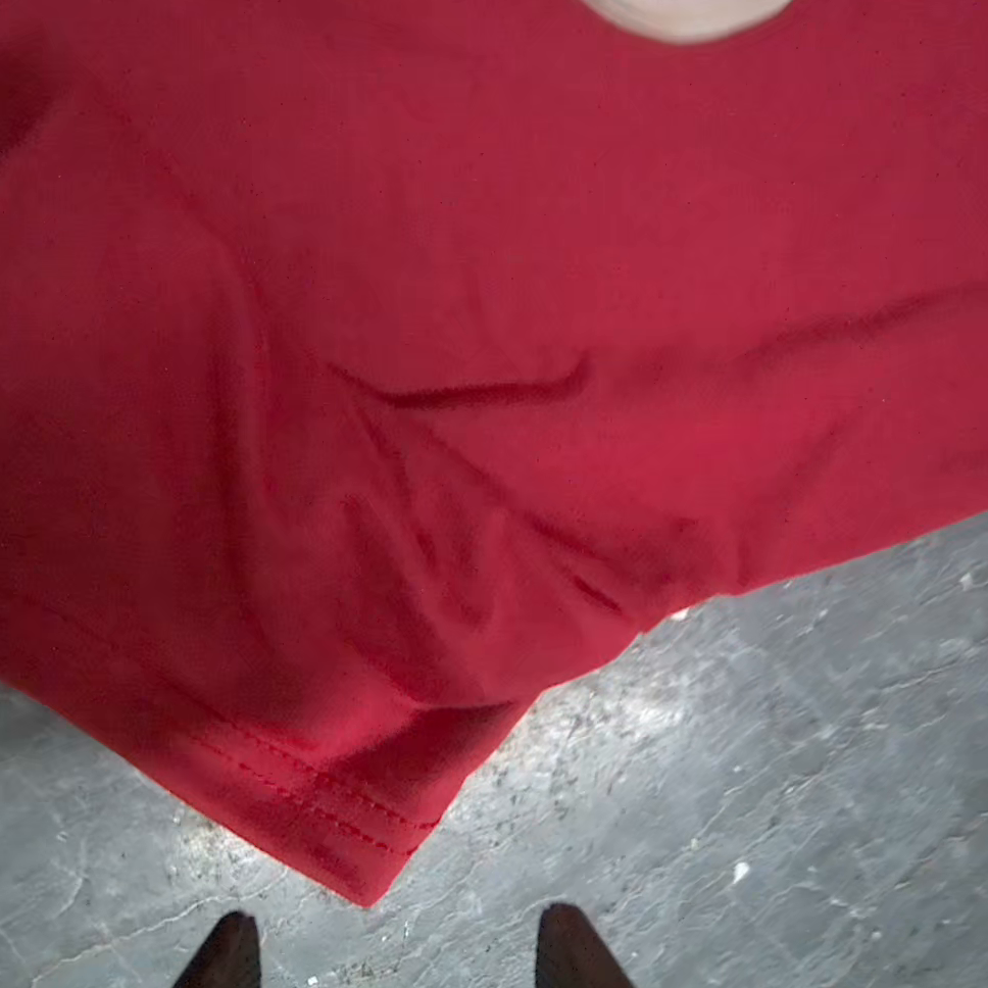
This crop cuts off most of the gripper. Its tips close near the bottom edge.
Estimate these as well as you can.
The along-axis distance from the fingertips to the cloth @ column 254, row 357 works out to 81 millimeters.
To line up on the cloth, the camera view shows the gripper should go up.
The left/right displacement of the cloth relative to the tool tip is 27 millimeters to the left.
